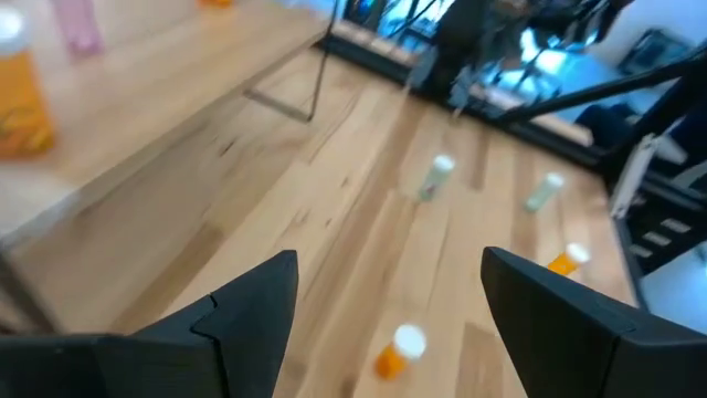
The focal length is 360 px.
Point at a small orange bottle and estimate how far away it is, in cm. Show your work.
Location: (403, 352)
Edge pixels: (389, 344), (412, 361)
Apparent size = √((412 − 389)² + (361 − 344)²) = 29 px
Physical size ≈ 2.2 cm
Depth = focal length × physical size / apparent size = 360 × 2.2 / 29 = 27.3 cm
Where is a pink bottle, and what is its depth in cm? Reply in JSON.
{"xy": [74, 21], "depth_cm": 26.5}
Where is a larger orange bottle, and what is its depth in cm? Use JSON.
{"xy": [25, 121], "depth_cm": 18.5}
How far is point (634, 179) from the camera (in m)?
0.630
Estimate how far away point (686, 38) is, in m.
3.665
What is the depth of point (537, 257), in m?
0.485
